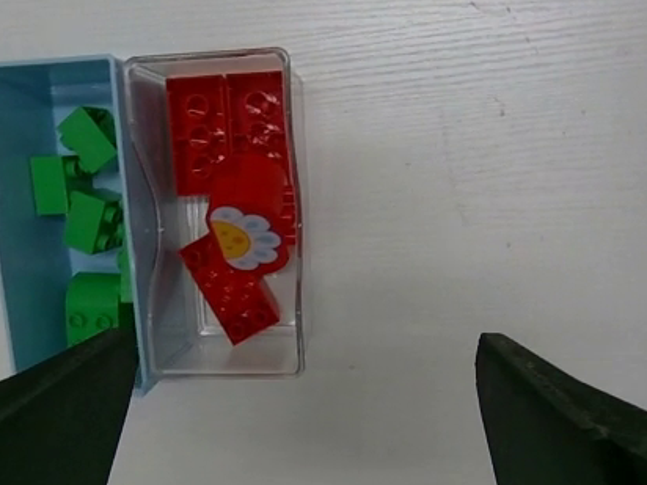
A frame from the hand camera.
- Which direction, left or right, aligns the end effector with the green brick at (87, 129)?
1. right
2. left
- 2
- Along the approach vector, what's the offset from the TCP to the green brick at (87, 129)?
1. 310 millimetres
2. 187 millimetres
- 2
